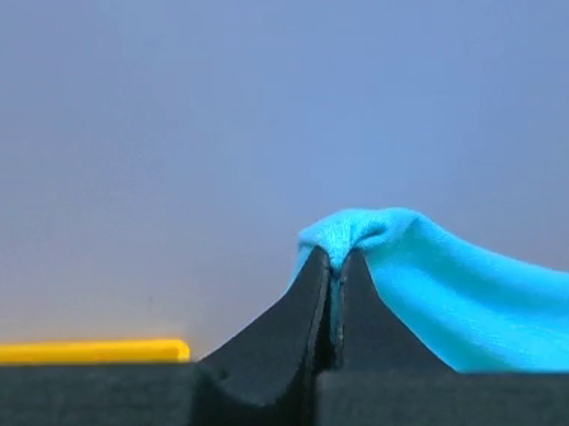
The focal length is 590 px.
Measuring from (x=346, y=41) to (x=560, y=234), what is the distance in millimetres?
340

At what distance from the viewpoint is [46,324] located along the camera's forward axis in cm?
69.2

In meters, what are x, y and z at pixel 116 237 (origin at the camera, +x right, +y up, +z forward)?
(-0.164, -0.024, 0.612)

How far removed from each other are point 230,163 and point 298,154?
63mm

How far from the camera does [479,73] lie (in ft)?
1.642

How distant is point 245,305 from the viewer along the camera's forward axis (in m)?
0.684

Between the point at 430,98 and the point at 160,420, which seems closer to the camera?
the point at 160,420

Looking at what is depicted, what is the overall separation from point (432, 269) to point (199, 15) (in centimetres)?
35.7

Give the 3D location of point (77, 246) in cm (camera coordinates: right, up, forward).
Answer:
(-20.3, -3.3, 61.8)

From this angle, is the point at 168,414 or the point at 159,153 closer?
the point at 168,414

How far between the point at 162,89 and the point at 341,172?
0.179 meters

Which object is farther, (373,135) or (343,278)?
(373,135)

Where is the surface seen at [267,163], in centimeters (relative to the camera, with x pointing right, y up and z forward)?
(-1.4, 4.6, 55.6)

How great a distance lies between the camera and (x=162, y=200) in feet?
1.908

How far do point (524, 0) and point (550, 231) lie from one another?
27.4cm

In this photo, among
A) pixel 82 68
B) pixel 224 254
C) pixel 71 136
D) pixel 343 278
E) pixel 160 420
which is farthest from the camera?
pixel 224 254

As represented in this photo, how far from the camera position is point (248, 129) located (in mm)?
532

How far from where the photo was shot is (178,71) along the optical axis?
1.628 ft

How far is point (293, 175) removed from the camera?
565 mm

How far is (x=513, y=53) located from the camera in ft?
1.606

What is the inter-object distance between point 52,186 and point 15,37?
0.144 metres

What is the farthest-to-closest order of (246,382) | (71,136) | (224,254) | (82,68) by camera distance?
1. (224,254)
2. (71,136)
3. (82,68)
4. (246,382)

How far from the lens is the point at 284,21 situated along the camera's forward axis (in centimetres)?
47.2
